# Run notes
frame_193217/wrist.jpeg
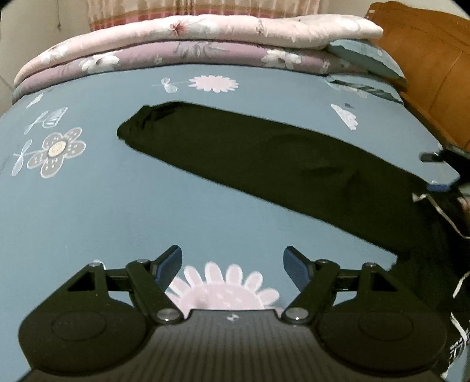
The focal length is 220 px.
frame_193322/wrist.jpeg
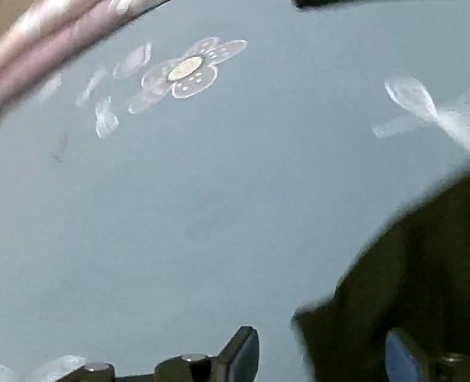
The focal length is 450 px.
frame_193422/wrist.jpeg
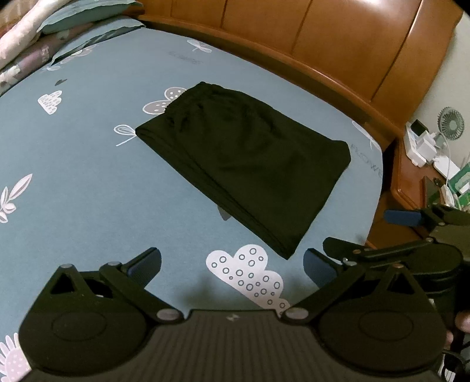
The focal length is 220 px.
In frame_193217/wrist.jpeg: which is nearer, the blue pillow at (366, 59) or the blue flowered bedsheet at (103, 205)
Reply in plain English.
It's the blue flowered bedsheet.
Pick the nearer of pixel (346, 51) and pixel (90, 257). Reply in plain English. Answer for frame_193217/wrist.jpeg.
Pixel (90, 257) is nearer the lens.
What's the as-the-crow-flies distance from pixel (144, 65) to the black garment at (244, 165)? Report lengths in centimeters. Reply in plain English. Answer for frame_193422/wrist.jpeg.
My estimate is 44.7cm.
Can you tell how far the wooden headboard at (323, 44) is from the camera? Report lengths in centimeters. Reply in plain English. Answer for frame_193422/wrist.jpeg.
The camera is 43.4cm from the wooden headboard at (323, 44).
